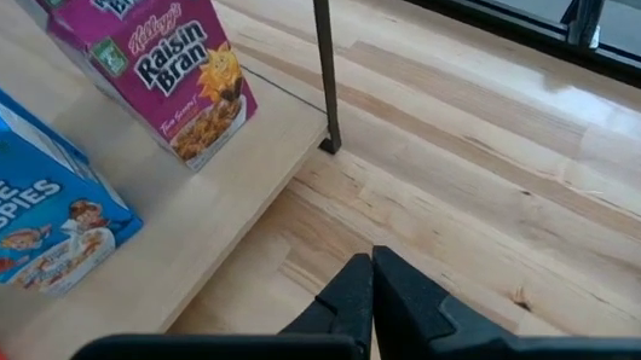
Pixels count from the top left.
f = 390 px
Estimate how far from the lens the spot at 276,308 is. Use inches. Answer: 11.5 in
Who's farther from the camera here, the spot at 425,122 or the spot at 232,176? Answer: the spot at 425,122
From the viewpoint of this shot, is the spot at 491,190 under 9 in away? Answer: no
